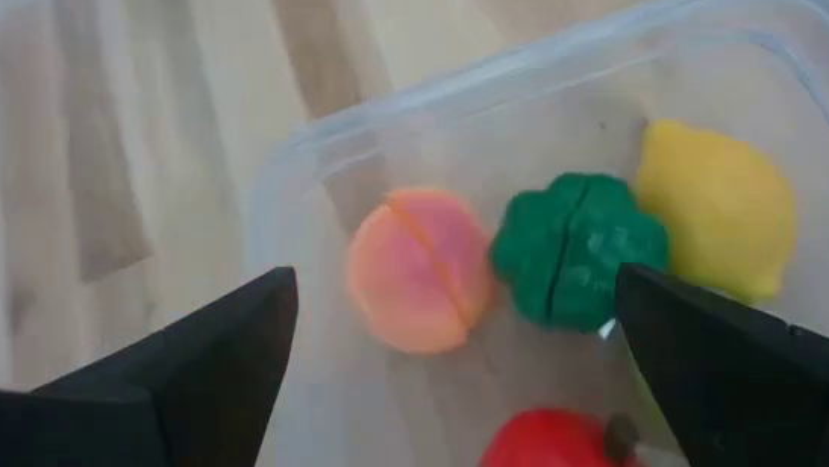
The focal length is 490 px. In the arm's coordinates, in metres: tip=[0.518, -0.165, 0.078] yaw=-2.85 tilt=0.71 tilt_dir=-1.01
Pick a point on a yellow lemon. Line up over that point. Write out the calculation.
Yellow lemon: pixel (716, 208)
Where the gripper would land: (476, 302)
Gap right in the picture ≈ 0.070 m
Gap up in the picture ≈ 0.025 m
Picture right, in the arm's axes = (cos(yaw), sin(yaw)) = (cos(-2.85), sin(-2.85)) = (-0.958, -0.287)
Picture up, in the arm's axes = (-sin(yaw), cos(yaw)) = (0.287, -0.958)
Move = gap right × picture right + gap up × picture up = 0.070 × (-0.958, -0.287) + 0.025 × (0.287, -0.958) = (-0.060, -0.044) m
New position = tip + move = (0.518, -0.165) + (-0.060, -0.044) = (0.458, -0.209) m
Distance to move = √((-0.060)² + (-0.044)²) = 0.074 m
Already lined up (within 0.02 m)? 0.074 ≥ 0.02, so no
